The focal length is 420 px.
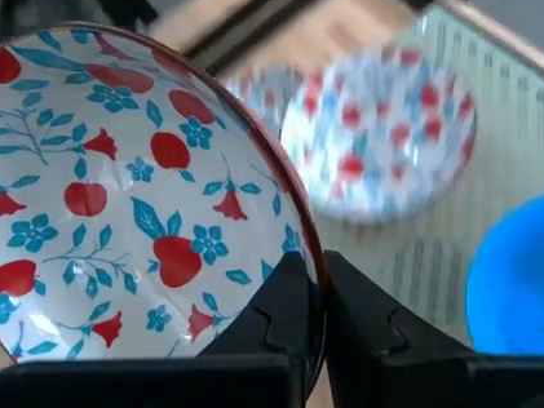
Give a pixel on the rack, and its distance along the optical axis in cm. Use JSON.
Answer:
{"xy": [421, 234], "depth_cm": 27.4}

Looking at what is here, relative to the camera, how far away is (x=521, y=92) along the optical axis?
281mm

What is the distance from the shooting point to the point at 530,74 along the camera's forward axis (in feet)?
0.931

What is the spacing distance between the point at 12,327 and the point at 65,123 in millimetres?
73

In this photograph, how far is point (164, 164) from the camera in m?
0.140

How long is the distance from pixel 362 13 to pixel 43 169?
0.501 m

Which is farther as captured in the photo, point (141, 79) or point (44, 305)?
point (44, 305)

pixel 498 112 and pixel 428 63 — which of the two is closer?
pixel 428 63

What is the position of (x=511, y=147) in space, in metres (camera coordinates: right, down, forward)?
(0.157, -0.037, 0.271)

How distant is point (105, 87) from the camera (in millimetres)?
129

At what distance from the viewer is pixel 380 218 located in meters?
0.234

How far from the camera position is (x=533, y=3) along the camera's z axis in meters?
1.336

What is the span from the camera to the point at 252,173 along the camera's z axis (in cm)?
12.5

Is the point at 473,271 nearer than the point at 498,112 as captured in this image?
Yes

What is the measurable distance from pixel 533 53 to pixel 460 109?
27.3 cm

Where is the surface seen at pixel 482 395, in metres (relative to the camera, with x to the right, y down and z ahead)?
(0.018, 0.016, 0.036)

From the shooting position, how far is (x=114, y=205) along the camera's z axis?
0.152 m
